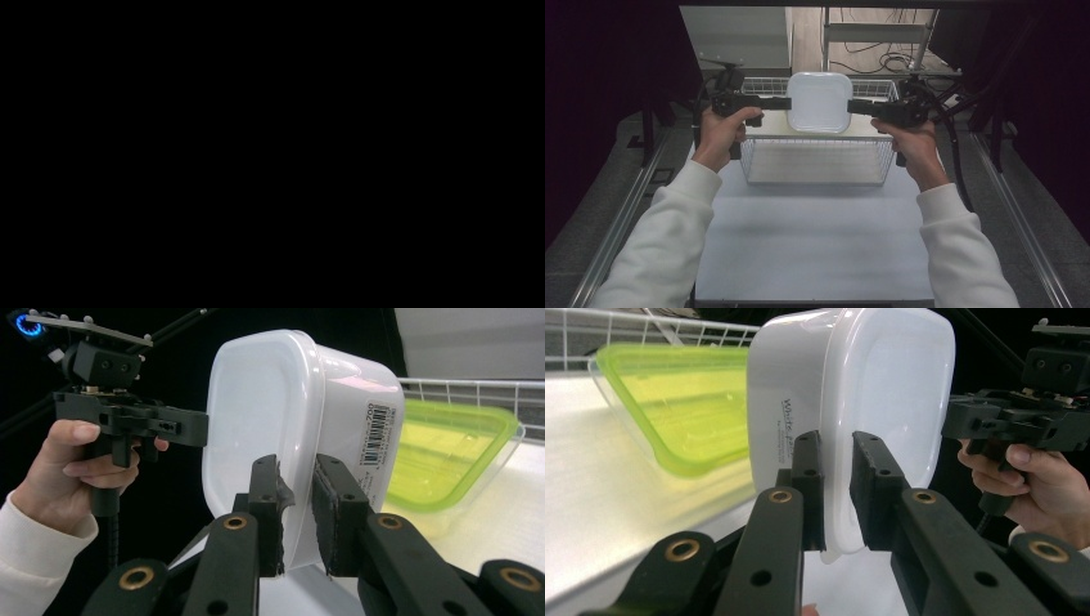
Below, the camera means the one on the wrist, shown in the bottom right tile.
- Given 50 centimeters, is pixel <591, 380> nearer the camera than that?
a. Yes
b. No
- a
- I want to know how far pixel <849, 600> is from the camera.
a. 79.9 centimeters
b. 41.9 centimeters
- b
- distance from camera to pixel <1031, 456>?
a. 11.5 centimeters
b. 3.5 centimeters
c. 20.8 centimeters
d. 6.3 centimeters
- c
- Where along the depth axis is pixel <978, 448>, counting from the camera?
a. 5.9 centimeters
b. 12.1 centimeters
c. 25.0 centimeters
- c
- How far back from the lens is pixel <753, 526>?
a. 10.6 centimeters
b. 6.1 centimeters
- b
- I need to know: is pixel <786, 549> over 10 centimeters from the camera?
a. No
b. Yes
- a
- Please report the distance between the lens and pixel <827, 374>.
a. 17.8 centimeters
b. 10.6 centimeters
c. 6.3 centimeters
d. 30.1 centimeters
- b
